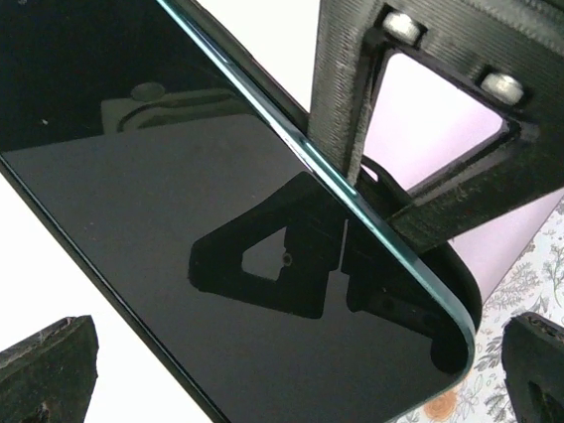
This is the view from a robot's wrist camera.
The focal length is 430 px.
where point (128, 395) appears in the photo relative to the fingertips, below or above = below
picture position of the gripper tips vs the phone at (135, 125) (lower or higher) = lower
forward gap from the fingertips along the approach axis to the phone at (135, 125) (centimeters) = 3
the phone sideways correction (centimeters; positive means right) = -4
